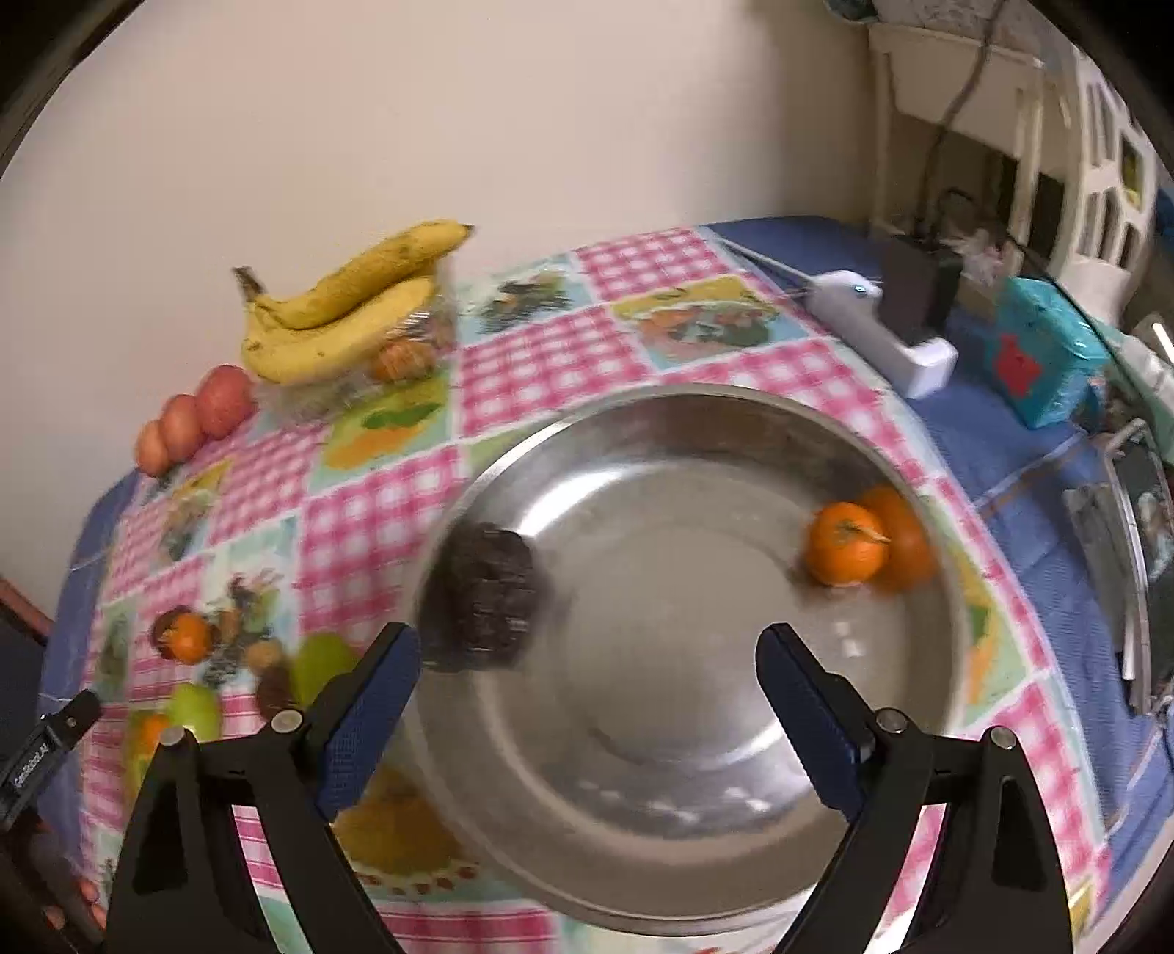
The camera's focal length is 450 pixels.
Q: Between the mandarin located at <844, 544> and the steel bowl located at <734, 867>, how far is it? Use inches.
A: Estimated: 5.1 inches.
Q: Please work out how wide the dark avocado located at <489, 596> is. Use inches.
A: It measures about 1.5 inches.
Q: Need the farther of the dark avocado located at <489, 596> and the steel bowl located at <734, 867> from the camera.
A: I'd go with the dark avocado.
